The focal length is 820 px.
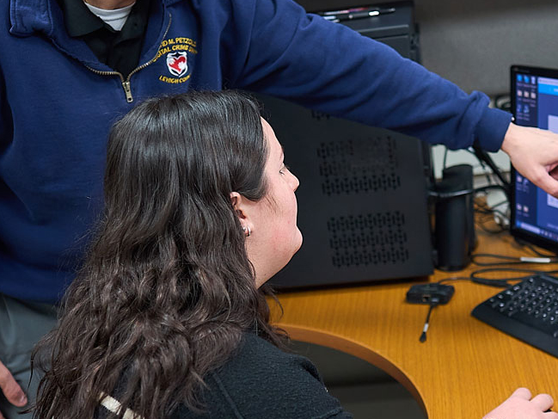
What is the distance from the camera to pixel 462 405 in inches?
44.6

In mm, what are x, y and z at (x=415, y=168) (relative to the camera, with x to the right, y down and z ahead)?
(251, -76, 1498)

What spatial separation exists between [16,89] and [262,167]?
1.49 feet

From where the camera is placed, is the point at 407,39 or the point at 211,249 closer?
the point at 211,249

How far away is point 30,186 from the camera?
1.24 meters

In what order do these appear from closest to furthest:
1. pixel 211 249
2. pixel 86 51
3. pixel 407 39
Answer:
pixel 211 249, pixel 86 51, pixel 407 39

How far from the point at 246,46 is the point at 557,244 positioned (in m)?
0.63

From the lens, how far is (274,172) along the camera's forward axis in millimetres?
949

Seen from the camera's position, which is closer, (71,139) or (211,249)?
(211,249)

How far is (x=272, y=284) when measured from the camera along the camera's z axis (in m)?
1.56

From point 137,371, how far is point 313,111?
0.81 meters

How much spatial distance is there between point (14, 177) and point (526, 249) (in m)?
0.97

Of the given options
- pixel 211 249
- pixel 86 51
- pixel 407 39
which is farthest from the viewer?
pixel 407 39

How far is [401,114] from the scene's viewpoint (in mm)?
1374

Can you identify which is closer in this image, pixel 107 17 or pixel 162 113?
pixel 162 113

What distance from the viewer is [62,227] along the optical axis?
4.18 feet

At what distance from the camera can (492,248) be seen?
164 cm

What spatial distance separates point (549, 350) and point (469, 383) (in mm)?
145

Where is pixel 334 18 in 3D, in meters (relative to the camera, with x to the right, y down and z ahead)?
(0.11, -0.37, 1.59)

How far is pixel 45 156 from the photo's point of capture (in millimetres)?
1219

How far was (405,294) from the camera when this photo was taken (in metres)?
1.53

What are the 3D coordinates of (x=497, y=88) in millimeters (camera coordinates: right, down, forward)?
(493, -274, 1835)

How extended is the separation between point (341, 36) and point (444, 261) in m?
0.49
